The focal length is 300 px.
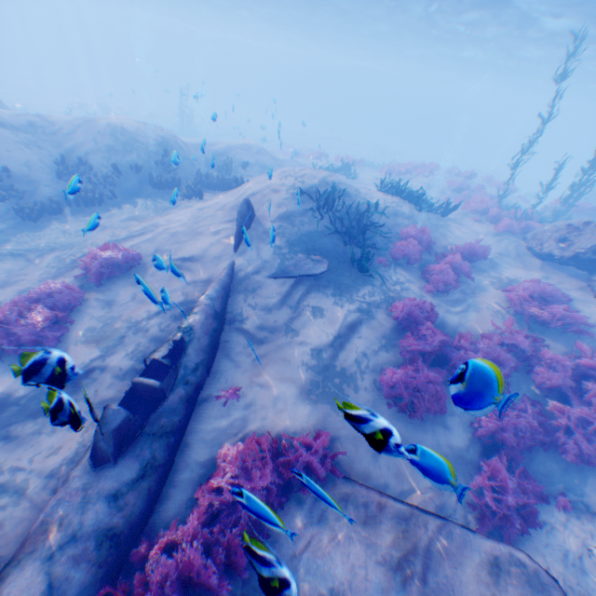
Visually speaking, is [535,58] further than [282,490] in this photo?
Yes

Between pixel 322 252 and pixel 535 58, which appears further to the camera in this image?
pixel 535 58

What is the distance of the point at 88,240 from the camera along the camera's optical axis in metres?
9.62

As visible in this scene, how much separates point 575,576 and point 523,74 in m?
57.7

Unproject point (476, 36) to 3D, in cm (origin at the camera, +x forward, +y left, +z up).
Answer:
(2850, -1706, 2498)

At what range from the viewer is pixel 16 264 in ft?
28.9

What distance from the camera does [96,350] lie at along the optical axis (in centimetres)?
660

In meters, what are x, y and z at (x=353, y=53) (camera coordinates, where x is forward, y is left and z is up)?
(53.03, -9.86, 43.50)

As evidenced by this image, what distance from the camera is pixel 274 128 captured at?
164ft

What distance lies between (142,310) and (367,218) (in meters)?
7.94

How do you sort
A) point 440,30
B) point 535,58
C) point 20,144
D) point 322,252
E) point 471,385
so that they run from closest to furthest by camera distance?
point 471,385 → point 322,252 → point 20,144 → point 440,30 → point 535,58

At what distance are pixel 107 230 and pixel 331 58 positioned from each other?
76.1m

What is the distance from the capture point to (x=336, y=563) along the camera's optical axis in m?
4.32

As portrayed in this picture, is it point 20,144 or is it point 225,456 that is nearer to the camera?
point 225,456

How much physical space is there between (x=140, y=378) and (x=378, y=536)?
15.4 ft

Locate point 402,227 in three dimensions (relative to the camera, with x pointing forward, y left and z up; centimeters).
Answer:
(1173, -412, 277)

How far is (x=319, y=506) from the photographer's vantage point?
489cm

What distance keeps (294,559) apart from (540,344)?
7.90 metres

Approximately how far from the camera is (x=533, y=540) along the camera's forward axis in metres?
5.66

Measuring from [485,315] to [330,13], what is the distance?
121 ft

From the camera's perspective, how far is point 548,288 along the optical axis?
906 cm

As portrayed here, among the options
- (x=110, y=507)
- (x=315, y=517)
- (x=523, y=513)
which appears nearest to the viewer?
(x=110, y=507)

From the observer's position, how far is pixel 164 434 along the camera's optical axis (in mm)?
5082
